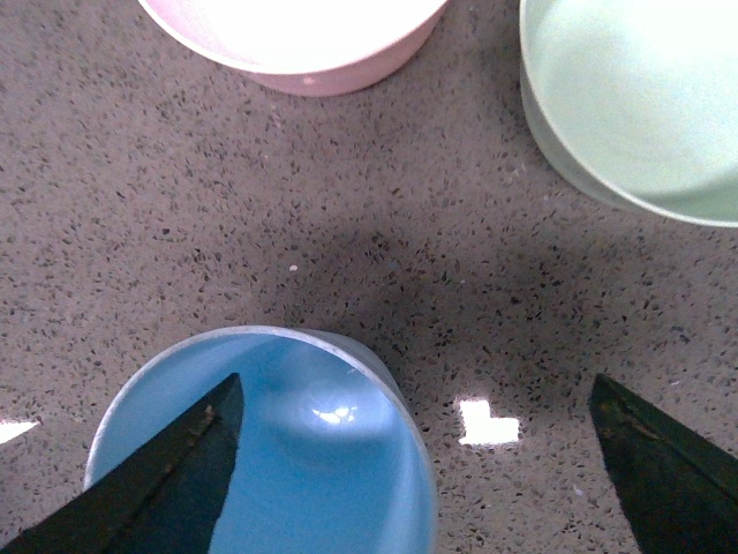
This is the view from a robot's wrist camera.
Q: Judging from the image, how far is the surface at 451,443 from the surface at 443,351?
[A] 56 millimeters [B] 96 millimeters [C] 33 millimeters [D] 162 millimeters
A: [C]
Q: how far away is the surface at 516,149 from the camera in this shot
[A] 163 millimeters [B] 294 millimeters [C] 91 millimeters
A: [A]
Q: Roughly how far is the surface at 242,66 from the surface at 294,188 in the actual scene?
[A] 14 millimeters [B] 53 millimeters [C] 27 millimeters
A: [B]
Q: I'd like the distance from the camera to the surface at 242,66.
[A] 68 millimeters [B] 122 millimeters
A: [B]
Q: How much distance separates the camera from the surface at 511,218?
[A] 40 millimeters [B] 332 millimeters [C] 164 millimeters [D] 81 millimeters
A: [C]
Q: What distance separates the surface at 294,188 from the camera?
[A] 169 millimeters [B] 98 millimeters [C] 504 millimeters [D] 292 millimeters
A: [A]
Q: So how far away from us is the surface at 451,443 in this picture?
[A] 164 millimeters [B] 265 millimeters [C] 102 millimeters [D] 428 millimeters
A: [A]
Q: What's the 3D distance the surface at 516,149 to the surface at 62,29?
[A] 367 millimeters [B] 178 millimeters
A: [B]
